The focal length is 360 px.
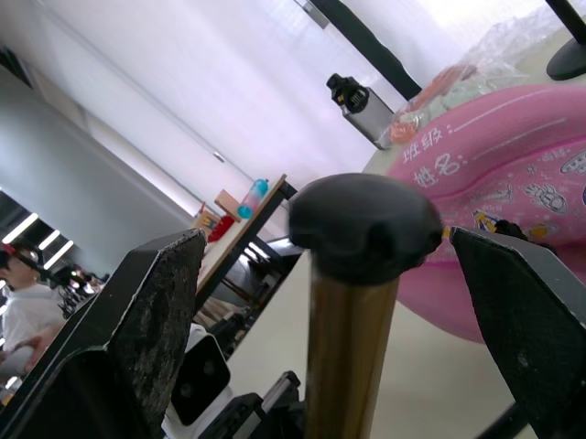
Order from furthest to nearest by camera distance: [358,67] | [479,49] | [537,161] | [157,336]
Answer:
[358,67] → [479,49] → [537,161] → [157,336]

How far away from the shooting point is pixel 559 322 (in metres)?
0.062

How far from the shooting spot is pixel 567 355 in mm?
61

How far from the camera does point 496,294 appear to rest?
0.081 meters

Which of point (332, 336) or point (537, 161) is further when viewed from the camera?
point (537, 161)

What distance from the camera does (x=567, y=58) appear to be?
445 mm

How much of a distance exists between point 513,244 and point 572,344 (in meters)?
0.023

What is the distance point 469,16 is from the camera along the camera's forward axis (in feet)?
2.374

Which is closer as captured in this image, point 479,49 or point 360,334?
point 360,334

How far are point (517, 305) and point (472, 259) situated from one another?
0.069 feet

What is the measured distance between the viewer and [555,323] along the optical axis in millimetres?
63

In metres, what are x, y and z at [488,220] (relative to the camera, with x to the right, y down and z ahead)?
(0.119, 0.002, 0.216)

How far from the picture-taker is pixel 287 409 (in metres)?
0.212

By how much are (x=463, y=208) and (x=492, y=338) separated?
0.510ft

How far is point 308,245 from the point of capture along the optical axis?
0.277 ft

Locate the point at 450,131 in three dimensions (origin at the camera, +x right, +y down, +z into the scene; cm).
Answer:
(9.4, -5.1, 21.1)

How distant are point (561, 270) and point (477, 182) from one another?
0.163m

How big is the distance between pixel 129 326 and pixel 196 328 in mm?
169

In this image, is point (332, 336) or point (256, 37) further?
point (256, 37)

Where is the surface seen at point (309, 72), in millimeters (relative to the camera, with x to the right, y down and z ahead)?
(53, -468, 1157)

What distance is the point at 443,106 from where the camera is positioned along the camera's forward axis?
567 millimetres

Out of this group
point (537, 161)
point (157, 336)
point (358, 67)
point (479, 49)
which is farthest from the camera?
point (358, 67)

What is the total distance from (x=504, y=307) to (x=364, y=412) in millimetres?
46
